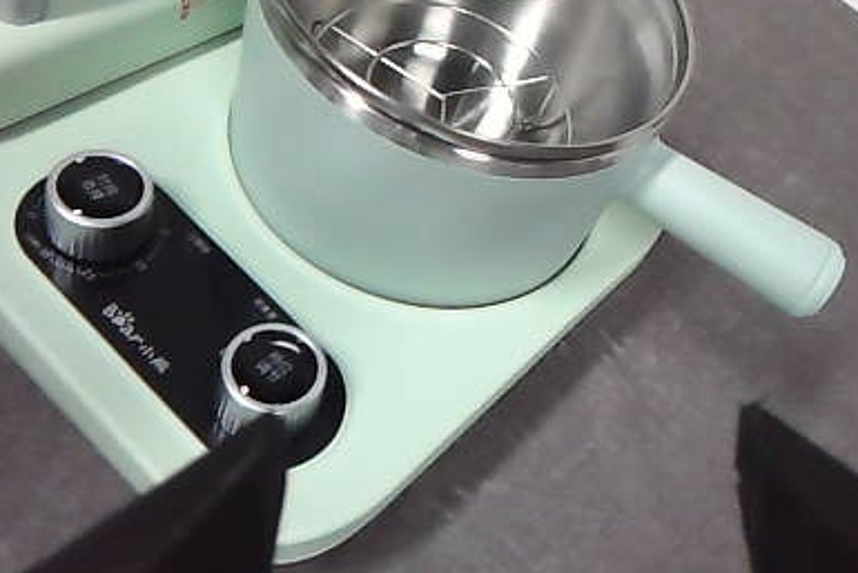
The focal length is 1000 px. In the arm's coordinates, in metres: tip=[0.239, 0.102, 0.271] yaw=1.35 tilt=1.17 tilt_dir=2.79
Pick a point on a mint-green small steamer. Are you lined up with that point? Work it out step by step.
Mint-green small steamer: at (384, 195)
Spot straight below the gripper: below the image
Gap right in the image ~ -0.004 m
Gap up in the image ~ 0.163 m
Image right, in the arm's axes = (cos(yaw), sin(yaw)) = (cos(1.35), sin(1.35)) = (0.219, 0.976)
Image up, in the arm's axes = (-sin(yaw), cos(yaw)) = (-0.976, 0.219)
Move = gap right * image right + gap up * image up = -0.004 * (0.219, 0.976) + 0.163 * (-0.976, 0.219) = (-0.160, 0.032) m
New position = tip + move = (0.239, 0.102) + (-0.160, 0.032) = (0.079, 0.134) m
Distance to move = sqrt((-0.160)**2 + 0.032**2) = 0.163 m
Lined up (within 0.02 m)? 0.163 >= 0.02, so no
